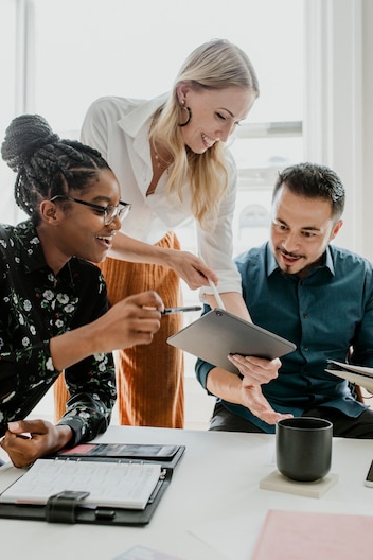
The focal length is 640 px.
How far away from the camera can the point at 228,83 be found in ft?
5.80

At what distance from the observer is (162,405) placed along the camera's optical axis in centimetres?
205

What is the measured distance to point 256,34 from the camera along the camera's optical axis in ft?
9.30

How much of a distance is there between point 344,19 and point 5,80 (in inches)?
59.5

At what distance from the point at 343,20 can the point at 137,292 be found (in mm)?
1481

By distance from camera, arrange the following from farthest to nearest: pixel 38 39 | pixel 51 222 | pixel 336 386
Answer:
pixel 38 39
pixel 336 386
pixel 51 222

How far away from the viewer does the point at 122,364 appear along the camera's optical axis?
207cm

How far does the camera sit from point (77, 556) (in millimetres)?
781

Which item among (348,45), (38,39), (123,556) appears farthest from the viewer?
(38,39)

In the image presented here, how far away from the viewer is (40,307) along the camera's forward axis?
1.41 meters

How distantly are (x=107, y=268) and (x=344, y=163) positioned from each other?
1138 mm

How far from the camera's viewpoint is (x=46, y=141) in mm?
1535

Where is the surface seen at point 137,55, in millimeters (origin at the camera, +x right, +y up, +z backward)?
(-228, 1039, -2952)

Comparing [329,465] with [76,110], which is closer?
[329,465]

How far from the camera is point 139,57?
2950 mm

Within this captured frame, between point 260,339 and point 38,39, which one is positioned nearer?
point 260,339

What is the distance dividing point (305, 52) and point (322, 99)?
0.78ft

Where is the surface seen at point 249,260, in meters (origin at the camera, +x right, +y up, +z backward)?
(0.19, 0.06, -1.91)

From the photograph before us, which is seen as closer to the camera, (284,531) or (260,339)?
(284,531)

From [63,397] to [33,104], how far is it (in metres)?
1.60

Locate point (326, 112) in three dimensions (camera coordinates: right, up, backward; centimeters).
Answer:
(59, 70, -267)

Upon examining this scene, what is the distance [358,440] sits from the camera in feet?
4.23

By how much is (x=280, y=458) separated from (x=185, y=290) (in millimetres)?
1927
